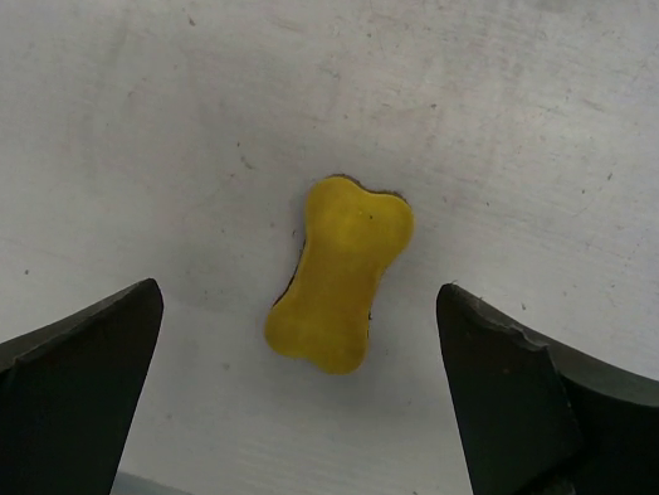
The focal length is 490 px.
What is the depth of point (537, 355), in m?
0.09
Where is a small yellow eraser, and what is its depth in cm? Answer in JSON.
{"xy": [359, 228], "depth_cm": 17.6}
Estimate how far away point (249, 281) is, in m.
0.20
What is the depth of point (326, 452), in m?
0.22
